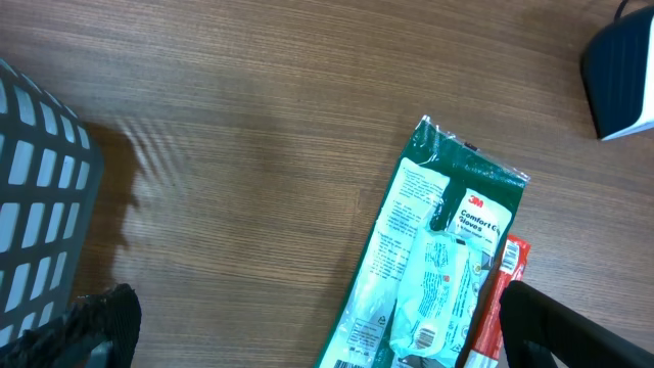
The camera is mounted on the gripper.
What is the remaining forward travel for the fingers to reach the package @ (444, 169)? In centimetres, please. 23.0 centimetres along the approach axis.
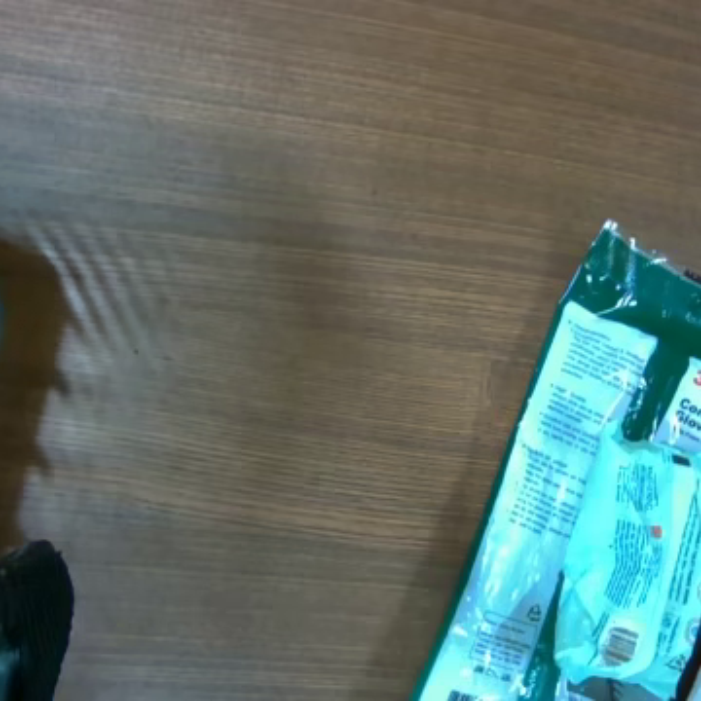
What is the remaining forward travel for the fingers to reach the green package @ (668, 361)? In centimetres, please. 22.0 centimetres along the approach axis.
